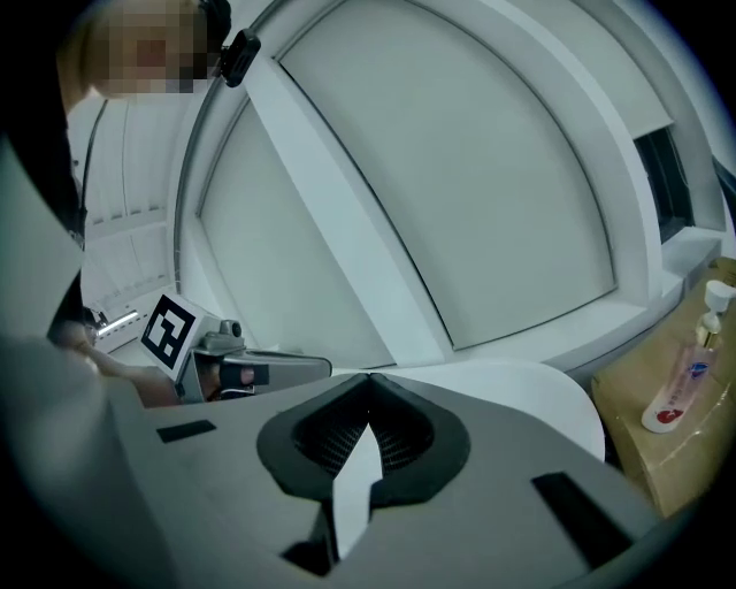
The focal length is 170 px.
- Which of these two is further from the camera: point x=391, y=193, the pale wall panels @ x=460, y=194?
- point x=391, y=193
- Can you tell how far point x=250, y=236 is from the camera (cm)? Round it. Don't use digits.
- one hundred fourteen centimetres
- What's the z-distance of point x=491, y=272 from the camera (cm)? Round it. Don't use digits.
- fifty-eight centimetres
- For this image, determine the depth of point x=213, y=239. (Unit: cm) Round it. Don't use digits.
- one hundred forty-eight centimetres
